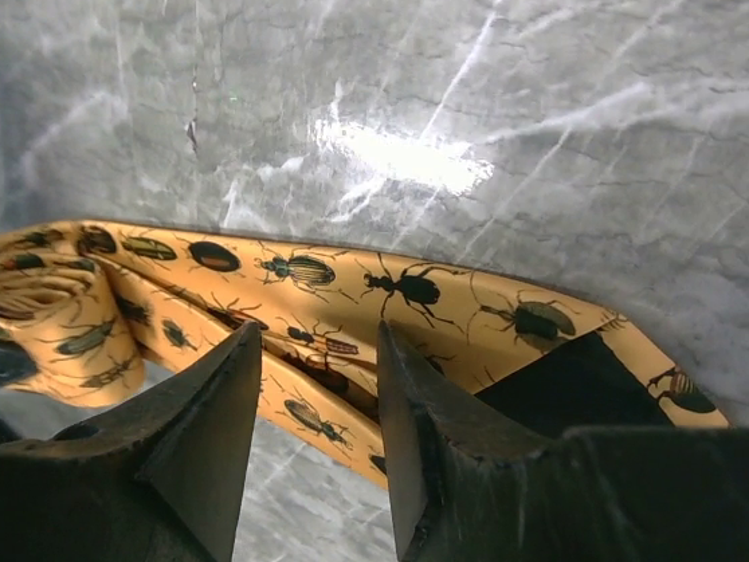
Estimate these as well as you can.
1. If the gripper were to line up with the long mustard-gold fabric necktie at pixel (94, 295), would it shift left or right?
Left.
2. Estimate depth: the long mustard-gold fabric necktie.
Approximately 0.208 metres.
